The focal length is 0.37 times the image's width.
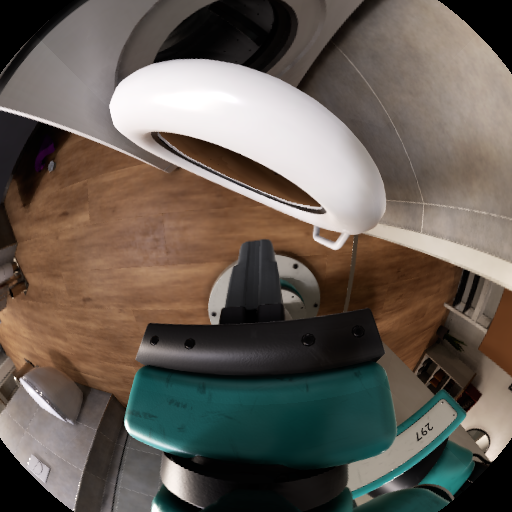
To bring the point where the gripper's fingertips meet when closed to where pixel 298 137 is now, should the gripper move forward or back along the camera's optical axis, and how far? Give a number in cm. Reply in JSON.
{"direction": "back", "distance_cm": 3.8}

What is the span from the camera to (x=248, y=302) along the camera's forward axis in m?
0.083

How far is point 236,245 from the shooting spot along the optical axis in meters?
0.796

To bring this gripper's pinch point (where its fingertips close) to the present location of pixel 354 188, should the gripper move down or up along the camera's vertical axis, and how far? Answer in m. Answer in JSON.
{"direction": "up", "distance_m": 0.055}

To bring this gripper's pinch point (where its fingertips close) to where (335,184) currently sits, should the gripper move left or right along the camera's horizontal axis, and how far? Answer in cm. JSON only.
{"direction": "right", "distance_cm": 5.4}

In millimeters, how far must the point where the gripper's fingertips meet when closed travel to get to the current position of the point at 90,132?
337

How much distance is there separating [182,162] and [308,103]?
36.6 centimetres

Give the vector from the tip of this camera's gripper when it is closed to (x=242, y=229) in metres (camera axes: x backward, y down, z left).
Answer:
(-0.650, -0.114, 0.060)

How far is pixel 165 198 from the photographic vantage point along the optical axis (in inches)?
27.53

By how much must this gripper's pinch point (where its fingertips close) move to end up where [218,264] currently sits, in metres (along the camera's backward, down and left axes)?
(-0.677, 0.033, 0.166)

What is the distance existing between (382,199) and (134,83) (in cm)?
23.5

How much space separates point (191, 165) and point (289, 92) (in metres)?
0.370

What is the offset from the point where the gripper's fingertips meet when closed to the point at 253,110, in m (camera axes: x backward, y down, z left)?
(0.048, -0.085, 0.005)

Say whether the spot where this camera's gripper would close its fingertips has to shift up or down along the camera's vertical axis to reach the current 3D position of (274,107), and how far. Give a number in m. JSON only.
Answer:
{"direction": "up", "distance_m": 0.086}

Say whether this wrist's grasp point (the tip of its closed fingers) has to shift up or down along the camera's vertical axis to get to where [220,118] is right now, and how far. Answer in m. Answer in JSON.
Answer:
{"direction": "up", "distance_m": 0.086}

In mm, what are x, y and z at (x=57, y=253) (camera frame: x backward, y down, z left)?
(-654, -14, 1135)

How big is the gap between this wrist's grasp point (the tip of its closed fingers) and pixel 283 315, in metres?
0.062

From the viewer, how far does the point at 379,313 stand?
1.051 meters

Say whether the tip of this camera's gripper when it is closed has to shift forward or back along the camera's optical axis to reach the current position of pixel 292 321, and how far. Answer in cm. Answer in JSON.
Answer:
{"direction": "back", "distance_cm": 6.7}

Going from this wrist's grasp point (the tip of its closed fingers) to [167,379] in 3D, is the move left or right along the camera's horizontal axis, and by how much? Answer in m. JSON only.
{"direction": "left", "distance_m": 0.035}
